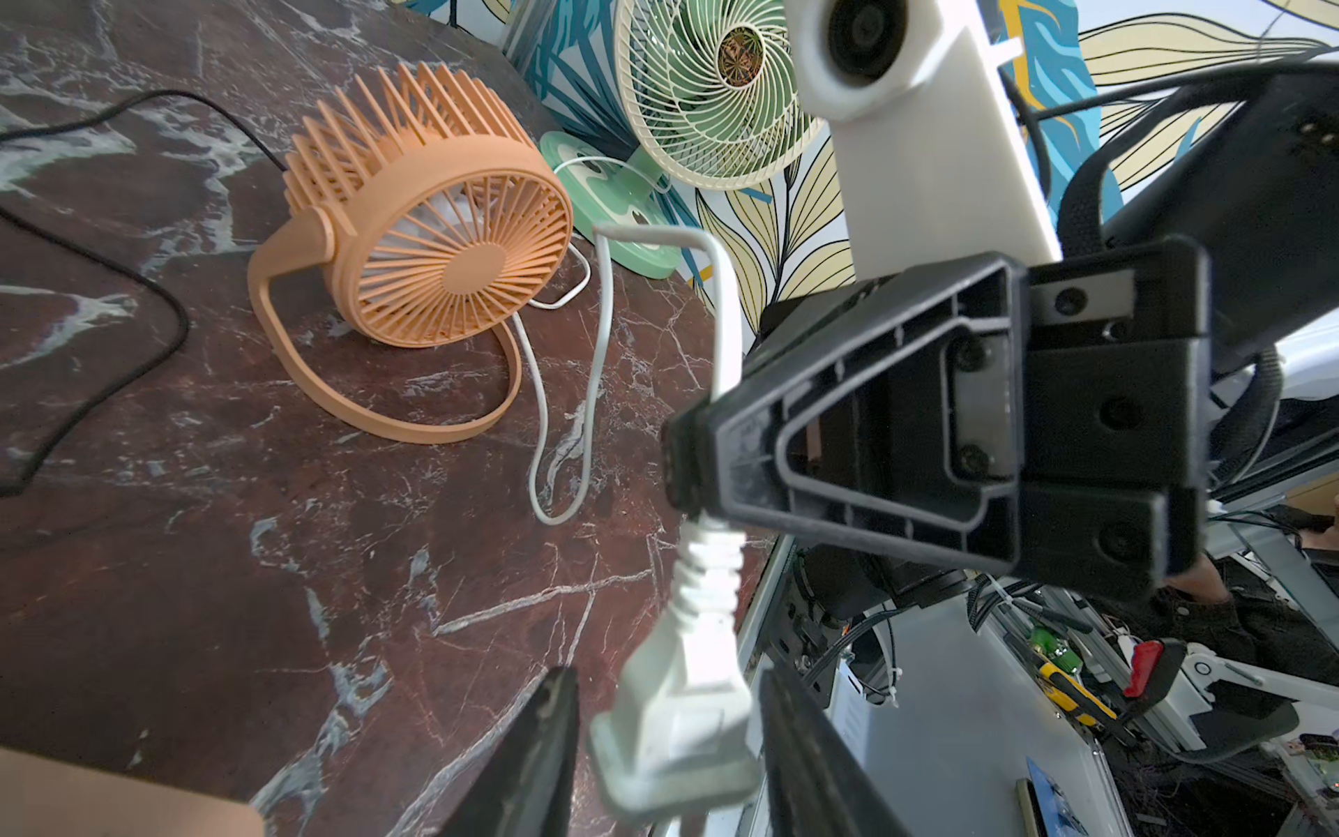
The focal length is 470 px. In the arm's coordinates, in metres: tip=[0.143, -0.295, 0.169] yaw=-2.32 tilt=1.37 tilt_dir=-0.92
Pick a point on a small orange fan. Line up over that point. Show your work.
Small orange fan: at (429, 204)
Spot straight below the gripper: (396, 817)
Offset right in the image: about -0.098 m, after correcting for the viewing angle (in raw pixels, the point is right of the landing spot)
Offset up in the image: about 0.174 m
Image right, in the arm's axes = (cos(yaw), sin(yaw)) = (cos(-2.32), sin(-2.32)) = (-0.681, -0.732)
Image up, in the arm's axes = (-sin(yaw), cos(yaw)) = (0.732, -0.681)
Move = offset right * image right + offset up * image up = -0.098 * (-0.681, -0.732) + 0.174 * (0.732, -0.681) = (0.194, -0.047) m
New position = tip + move = (0.143, -0.295) + (0.194, -0.047) = (0.337, -0.342) m
Distance to move = sqrt(0.194^2 + (-0.047)^2) = 0.200 m
Lined up before the move (within 0.02 m)? 0.200 >= 0.02, so no
